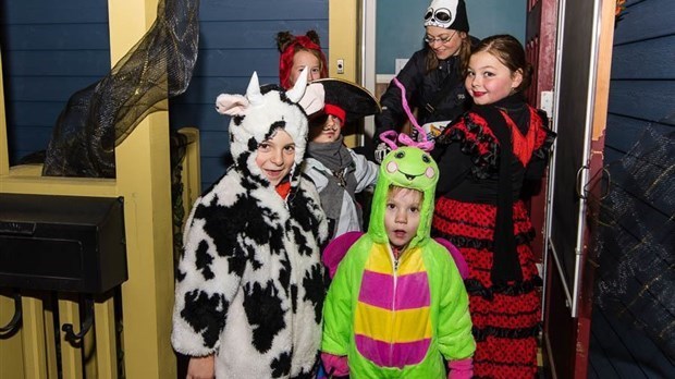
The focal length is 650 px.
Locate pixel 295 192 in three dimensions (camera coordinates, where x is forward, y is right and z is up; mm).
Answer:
(2088, -134, -9)

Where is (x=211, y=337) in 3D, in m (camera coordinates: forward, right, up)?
(1.89, -0.36, -0.43)

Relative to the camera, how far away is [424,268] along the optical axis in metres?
2.03

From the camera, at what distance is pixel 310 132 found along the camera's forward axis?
99.4 inches

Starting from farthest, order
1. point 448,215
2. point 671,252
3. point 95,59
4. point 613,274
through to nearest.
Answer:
point 95,59, point 448,215, point 613,274, point 671,252

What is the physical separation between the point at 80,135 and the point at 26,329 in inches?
27.2

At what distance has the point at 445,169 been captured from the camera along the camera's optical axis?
7.75 ft

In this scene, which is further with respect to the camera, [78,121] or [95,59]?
[95,59]

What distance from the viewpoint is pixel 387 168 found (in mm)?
2016

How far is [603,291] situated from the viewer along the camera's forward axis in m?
2.03

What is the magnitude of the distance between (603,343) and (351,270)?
149cm

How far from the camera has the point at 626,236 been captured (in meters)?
1.82

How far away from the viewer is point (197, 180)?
3379 mm

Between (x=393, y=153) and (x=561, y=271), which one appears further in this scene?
(x=561, y=271)

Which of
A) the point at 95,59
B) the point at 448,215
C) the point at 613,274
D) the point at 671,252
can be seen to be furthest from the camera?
the point at 95,59

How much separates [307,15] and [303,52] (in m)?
0.81

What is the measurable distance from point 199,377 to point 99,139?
0.83 meters

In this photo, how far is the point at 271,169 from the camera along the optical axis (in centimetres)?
195

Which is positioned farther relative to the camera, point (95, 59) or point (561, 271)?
point (95, 59)

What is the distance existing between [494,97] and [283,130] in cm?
85

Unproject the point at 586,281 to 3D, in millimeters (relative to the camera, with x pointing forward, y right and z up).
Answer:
(2230, 851, -315)

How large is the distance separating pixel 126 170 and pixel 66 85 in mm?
2125

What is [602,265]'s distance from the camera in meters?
2.04
